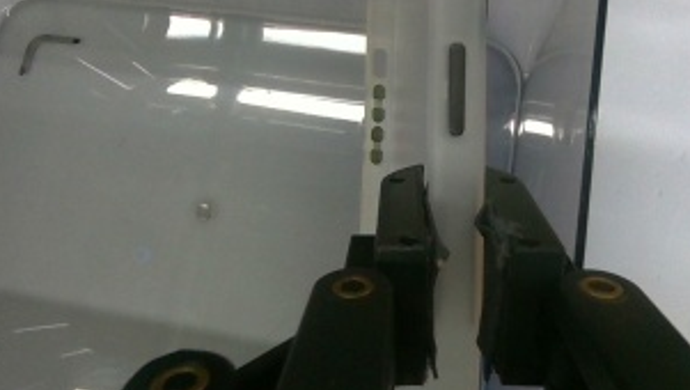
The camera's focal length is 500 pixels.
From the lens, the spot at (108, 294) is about 20 centimetres away.
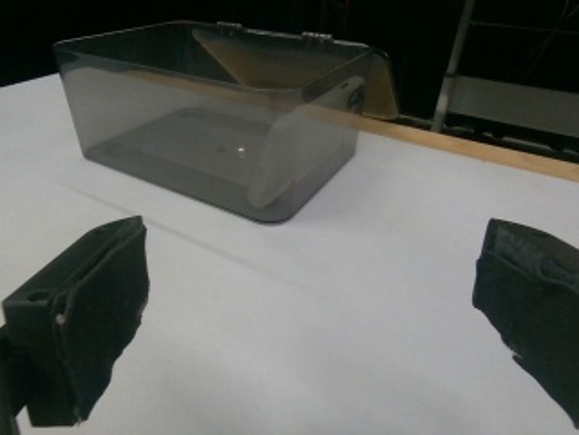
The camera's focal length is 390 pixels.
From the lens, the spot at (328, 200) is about 32 centimetres away.
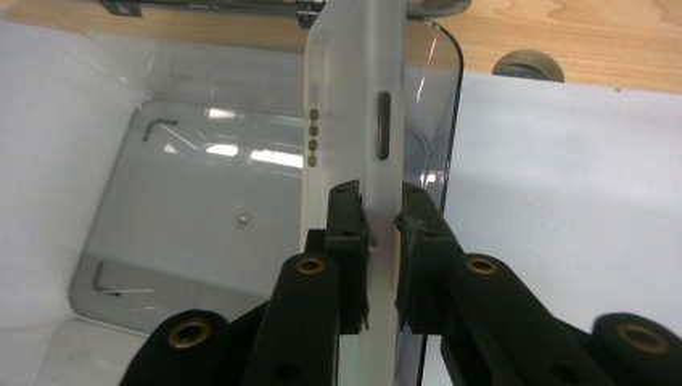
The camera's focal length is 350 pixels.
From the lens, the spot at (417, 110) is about 24 centimetres away.
